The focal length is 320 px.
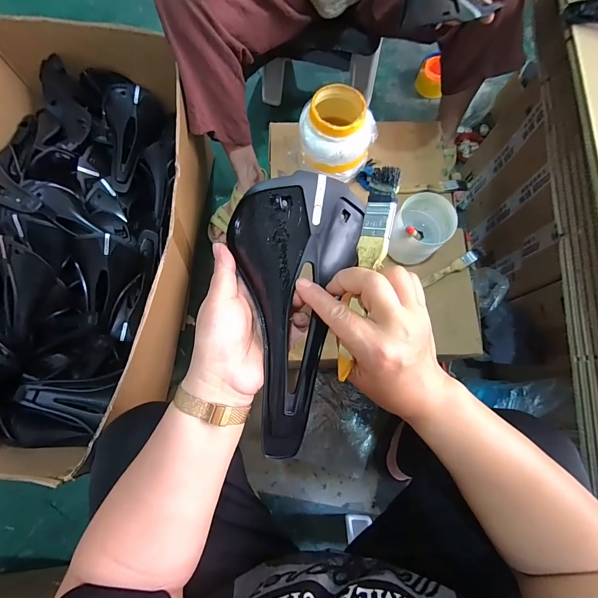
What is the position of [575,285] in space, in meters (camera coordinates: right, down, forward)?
(0.414, -0.018, 0.488)

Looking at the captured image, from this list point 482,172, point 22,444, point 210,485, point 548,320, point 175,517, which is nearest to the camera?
point 175,517

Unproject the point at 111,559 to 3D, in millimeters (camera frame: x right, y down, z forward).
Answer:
(-140, 196, 228)

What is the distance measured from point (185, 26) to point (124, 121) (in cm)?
27.2

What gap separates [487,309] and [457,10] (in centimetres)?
47.2

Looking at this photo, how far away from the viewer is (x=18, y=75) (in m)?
0.706

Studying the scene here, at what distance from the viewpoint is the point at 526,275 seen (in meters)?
0.701

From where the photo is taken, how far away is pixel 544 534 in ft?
0.774

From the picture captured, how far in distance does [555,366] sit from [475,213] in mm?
444

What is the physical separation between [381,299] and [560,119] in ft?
1.898

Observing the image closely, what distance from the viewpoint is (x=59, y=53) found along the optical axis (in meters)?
0.678

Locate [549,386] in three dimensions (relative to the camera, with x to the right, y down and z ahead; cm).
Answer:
(45.8, 16.3, 58.5)

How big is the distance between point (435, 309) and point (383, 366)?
1.350 feet

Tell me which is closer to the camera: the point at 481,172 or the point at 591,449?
the point at 591,449

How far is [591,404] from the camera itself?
17.36 inches

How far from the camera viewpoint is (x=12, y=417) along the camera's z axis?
560 millimetres

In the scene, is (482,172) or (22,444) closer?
(22,444)

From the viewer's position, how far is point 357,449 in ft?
2.415

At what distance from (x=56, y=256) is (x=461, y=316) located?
0.789m

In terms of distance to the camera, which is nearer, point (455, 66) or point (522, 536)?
point (522, 536)

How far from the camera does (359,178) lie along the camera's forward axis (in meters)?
0.648

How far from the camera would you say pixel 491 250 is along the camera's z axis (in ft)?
2.632

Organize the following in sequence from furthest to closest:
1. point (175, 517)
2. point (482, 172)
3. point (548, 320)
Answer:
1. point (482, 172)
2. point (548, 320)
3. point (175, 517)
